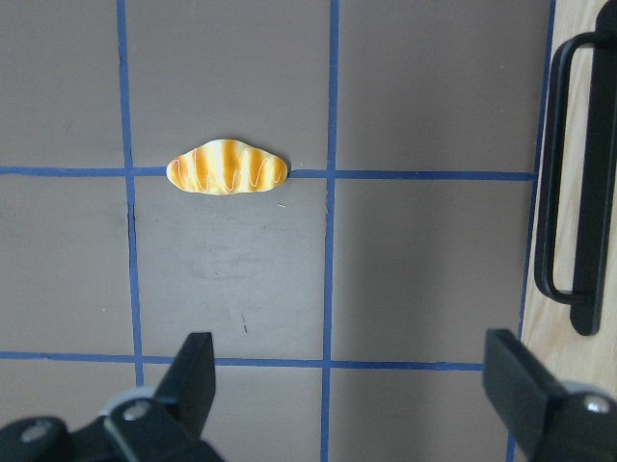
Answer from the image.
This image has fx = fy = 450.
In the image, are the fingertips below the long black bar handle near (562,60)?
Yes.
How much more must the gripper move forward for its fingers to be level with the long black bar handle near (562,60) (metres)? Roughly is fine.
About 0.22 m, forward only.
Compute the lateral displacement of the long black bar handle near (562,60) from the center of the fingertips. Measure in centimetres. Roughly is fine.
17 cm right to line up with the long black bar handle near (562,60).
